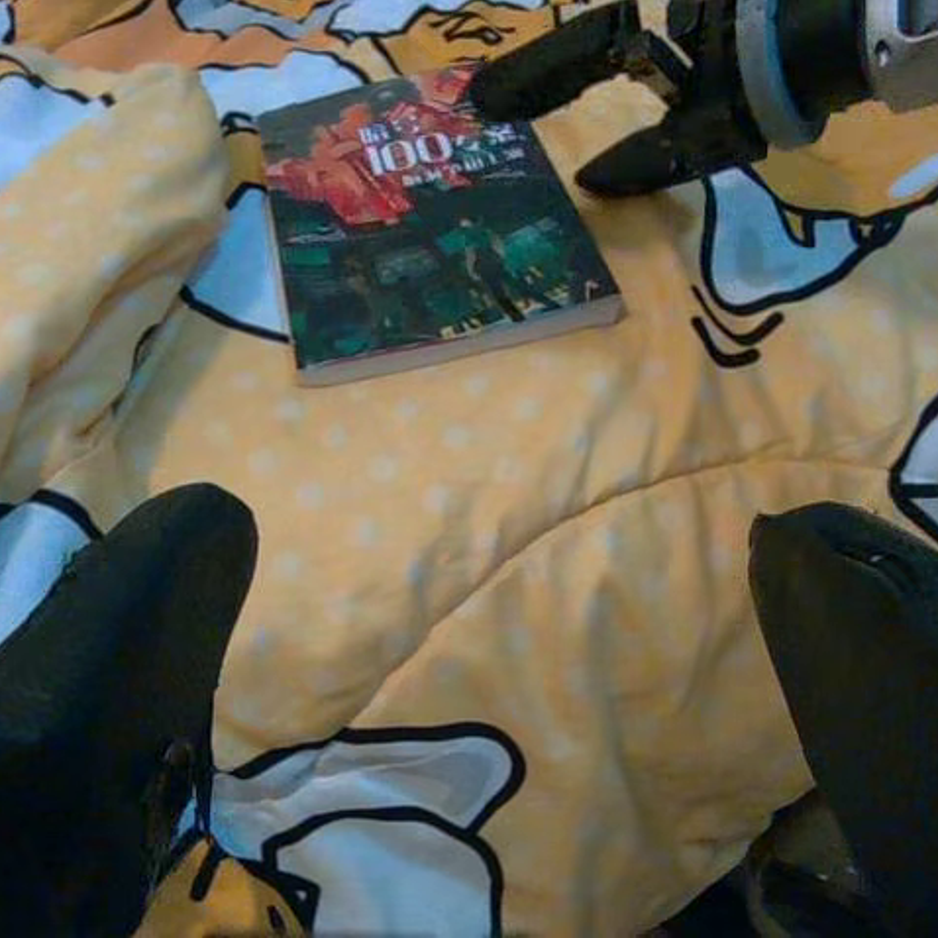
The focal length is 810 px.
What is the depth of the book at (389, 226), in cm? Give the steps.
Actual size ~ 14.3 cm
Edge pixels: (276, 253), (563, 186)
Size in pixels = sqrt((563 - 276)**2 + (253 - 186)**2) = 295 px
Distance = focal length * actual size / size in pixels = 810 * 14.3 / 295 = 39.3 cm
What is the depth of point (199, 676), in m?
0.09
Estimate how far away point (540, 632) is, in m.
0.30
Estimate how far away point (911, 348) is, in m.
0.34
